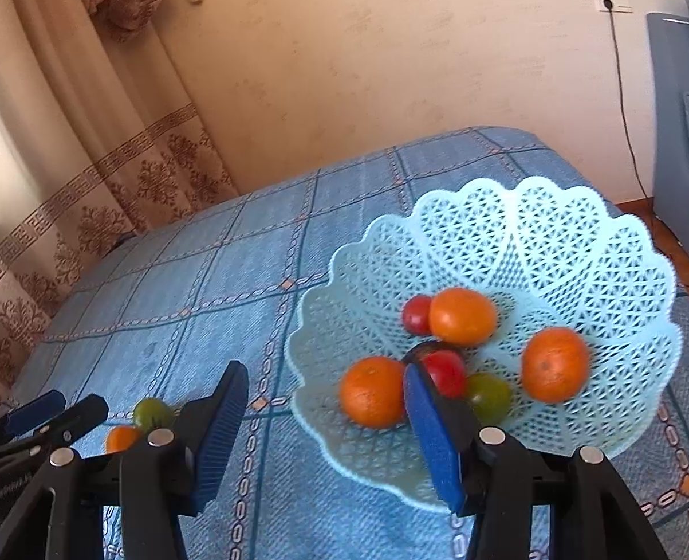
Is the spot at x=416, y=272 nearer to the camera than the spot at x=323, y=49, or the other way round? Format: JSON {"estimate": "spot at x=416, y=272"}
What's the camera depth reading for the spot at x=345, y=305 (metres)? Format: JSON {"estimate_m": 0.24}
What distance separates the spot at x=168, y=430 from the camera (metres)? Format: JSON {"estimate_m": 0.08}
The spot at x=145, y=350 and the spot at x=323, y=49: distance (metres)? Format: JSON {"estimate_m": 1.01}
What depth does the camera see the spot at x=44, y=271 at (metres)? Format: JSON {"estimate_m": 0.51}
